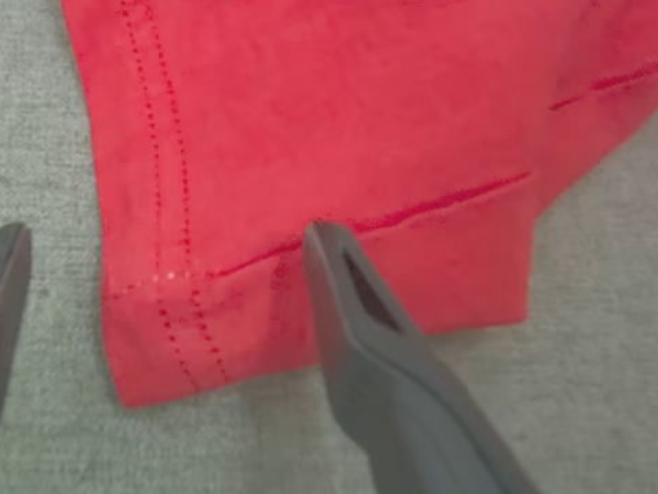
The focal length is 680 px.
<question>depth from camera for point (574, 142)
(a) 25 centimeters
(b) 7 centimeters
(c) 11 centimeters
(d) 17 centimeters</question>
<answer>(d) 17 centimeters</answer>
<question>I'm trying to tell which is farther from the camera, point (3, 242) or point (464, 373).
(a) point (3, 242)
(b) point (464, 373)</question>
<answer>(b) point (464, 373)</answer>
<question>what is distance of point (385, 164) to the camera
(a) 23 centimeters
(b) 13 centimeters</question>
<answer>(b) 13 centimeters</answer>
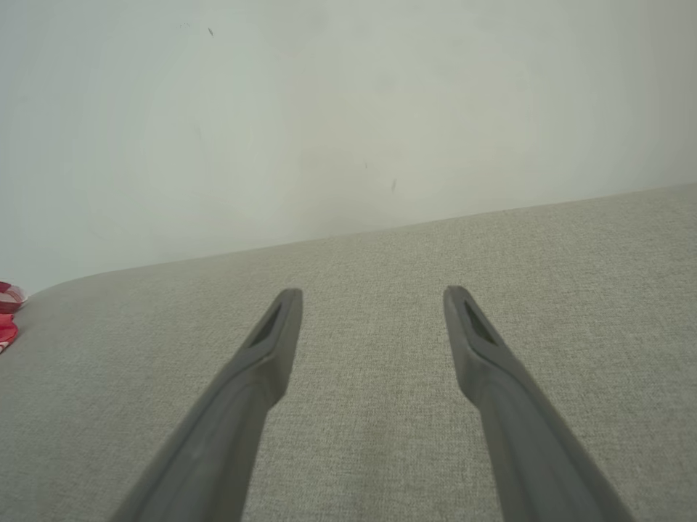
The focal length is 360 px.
<question>depth from camera for point (52, 450)
(a) 22 centimeters
(b) 14 centimeters</question>
<answer>(a) 22 centimeters</answer>
<question>I'm trying to tell which is farther from the camera, point (136, 97) or point (547, 112).
(a) point (136, 97)
(b) point (547, 112)</question>
<answer>(a) point (136, 97)</answer>
<question>what is distance of point (628, 231) to the camera
(a) 14 centimeters
(b) 25 centimeters</question>
<answer>(b) 25 centimeters</answer>
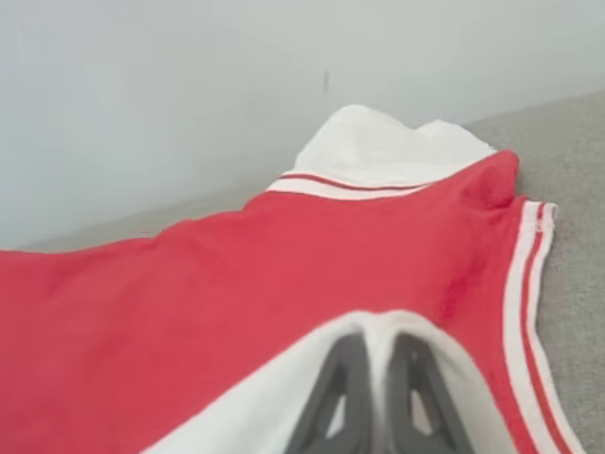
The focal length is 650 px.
<question>depth from camera for point (346, 50)
(a) 31 centimeters
(b) 56 centimeters</question>
<answer>(b) 56 centimeters</answer>
<question>I'm trying to tell which is farther from the camera, point (76, 78) or point (506, 64).
(a) point (76, 78)
(b) point (506, 64)</question>
<answer>(a) point (76, 78)</answer>
<question>what is distance of point (33, 338) to the camera
(a) 157 centimeters
(b) 38 centimeters
(c) 78 centimeters
(d) 19 centimeters</question>
<answer>(b) 38 centimeters</answer>
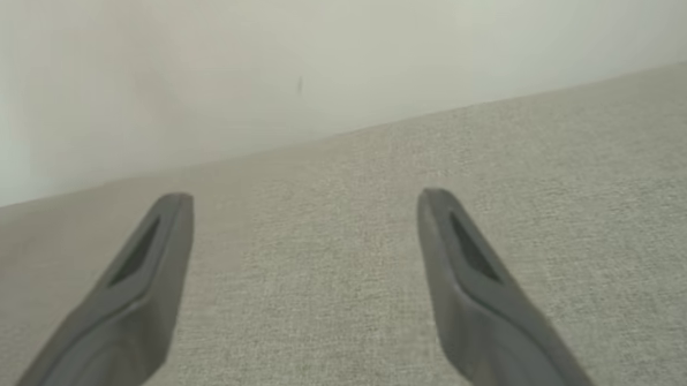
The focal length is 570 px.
<question>depth from camera for point (233, 19)
(a) 175 centimeters
(b) 54 centimeters
(c) 118 centimeters
(d) 80 centimeters</question>
<answer>(b) 54 centimeters</answer>
<question>I'm trying to tell which is farther from the camera, point (638, 355) or point (386, 231).
(a) point (386, 231)
(b) point (638, 355)</question>
<answer>(a) point (386, 231)</answer>
<question>what is distance of point (166, 267) to the camera
(a) 20 centimeters
(b) 9 centimeters</question>
<answer>(b) 9 centimeters</answer>
